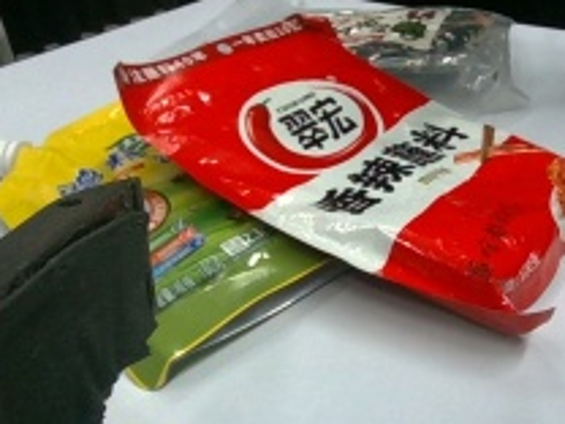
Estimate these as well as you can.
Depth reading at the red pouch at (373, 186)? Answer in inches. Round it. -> Estimated at 10 in.
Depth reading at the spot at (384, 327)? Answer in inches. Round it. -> Estimated at 9 in.
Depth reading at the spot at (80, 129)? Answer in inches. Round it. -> Estimated at 14 in.
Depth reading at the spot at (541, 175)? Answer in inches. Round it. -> Estimated at 10 in.
